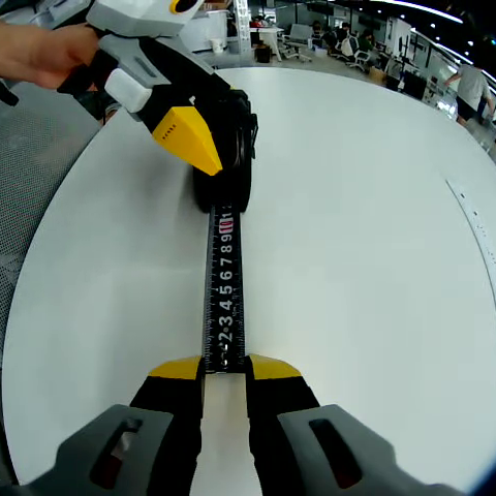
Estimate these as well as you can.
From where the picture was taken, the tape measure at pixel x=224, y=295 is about 12.6 centimetres away.
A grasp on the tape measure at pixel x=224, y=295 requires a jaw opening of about 2.1 centimetres.
